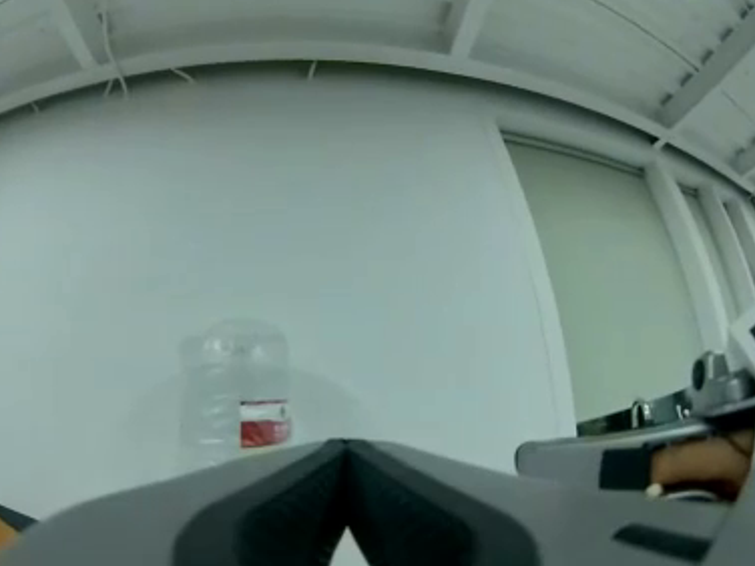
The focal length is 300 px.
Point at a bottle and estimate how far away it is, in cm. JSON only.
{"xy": [237, 384], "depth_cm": 60.7}
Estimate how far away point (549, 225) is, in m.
1.453
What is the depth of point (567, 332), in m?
1.244
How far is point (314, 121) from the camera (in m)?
1.261
